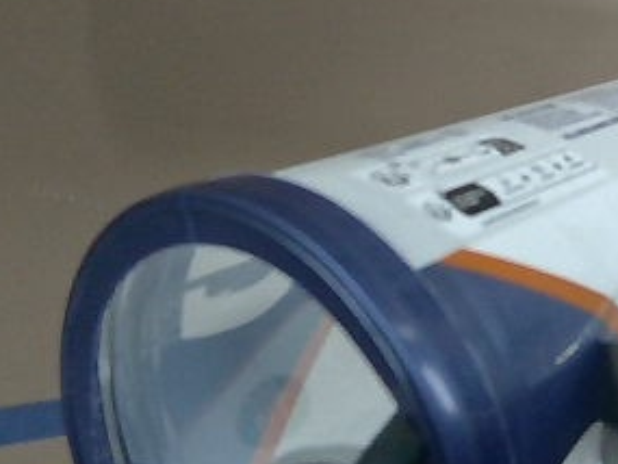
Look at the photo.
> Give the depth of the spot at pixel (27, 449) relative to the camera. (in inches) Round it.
10 inches.
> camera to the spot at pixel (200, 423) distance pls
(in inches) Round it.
8 inches.
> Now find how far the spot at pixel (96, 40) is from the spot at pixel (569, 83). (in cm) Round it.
13 centimeters.
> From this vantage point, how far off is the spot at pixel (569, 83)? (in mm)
281 millimeters.
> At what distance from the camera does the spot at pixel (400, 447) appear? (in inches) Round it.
5 inches.
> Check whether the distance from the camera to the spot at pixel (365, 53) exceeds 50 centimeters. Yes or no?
No.
